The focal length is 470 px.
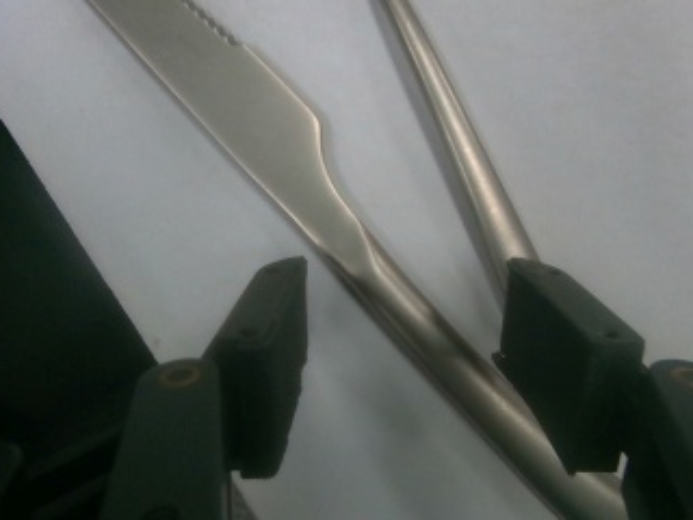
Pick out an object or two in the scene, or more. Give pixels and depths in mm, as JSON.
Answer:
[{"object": "table knife", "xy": [338, 232], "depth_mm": 117}, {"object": "fork", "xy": [462, 152], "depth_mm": 115}]

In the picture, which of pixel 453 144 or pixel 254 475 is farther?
pixel 453 144

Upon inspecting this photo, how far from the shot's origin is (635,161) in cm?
11.5

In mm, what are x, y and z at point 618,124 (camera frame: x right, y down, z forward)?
(68, -34, 114)

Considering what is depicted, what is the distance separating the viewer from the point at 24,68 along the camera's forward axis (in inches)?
4.55

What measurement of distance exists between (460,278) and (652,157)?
0.06 meters

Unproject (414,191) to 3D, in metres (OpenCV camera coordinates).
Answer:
(0.017, -0.017, 0.116)

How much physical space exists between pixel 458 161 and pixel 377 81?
0.03m

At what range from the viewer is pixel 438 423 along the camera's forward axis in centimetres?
12.0

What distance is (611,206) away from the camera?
116 millimetres

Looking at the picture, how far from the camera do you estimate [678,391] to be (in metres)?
0.06

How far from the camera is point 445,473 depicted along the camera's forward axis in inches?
4.78

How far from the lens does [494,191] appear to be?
0.12m

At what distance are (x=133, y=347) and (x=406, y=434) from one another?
7.3 centimetres

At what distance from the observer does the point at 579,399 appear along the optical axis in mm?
69

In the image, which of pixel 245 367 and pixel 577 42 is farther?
pixel 577 42

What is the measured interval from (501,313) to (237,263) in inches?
2.66
